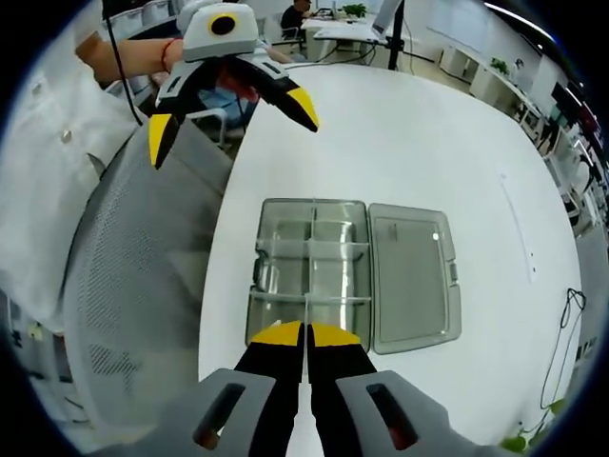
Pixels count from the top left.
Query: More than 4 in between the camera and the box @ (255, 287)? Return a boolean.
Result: True
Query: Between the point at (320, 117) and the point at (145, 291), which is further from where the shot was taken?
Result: The point at (320, 117)
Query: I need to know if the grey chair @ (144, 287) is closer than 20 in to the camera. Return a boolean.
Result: True
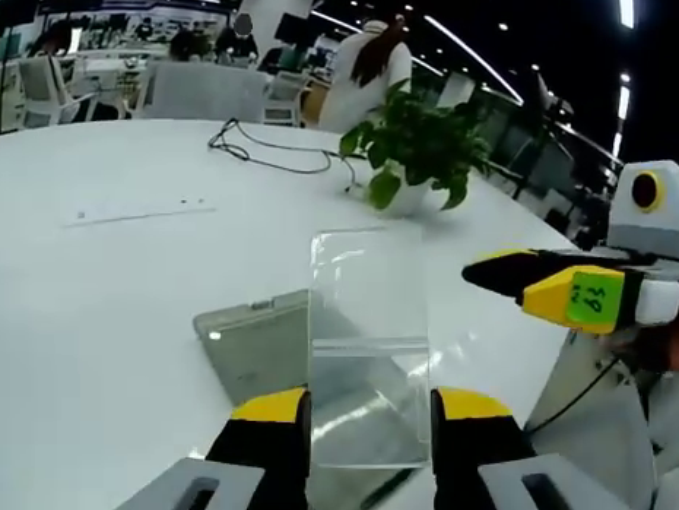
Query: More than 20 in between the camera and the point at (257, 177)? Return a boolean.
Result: True
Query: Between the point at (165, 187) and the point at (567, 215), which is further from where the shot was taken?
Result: The point at (567, 215)
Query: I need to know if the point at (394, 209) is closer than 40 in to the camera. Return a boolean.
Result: True
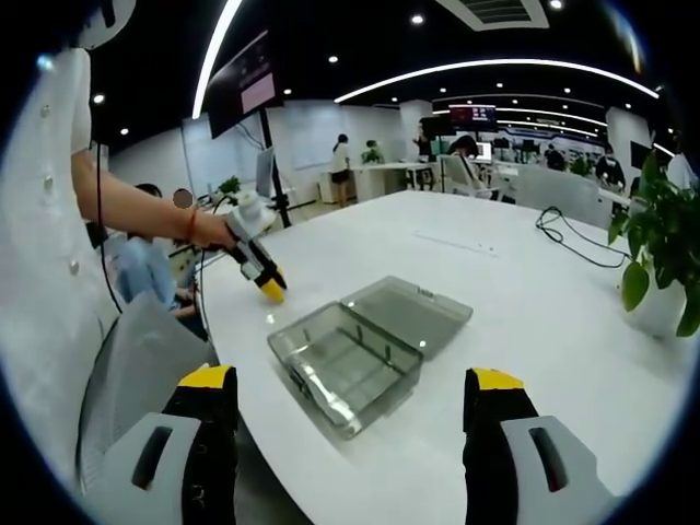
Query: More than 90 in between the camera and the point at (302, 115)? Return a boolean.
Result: True
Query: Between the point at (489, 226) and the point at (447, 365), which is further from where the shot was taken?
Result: The point at (489, 226)
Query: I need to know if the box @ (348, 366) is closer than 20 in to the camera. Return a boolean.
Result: True
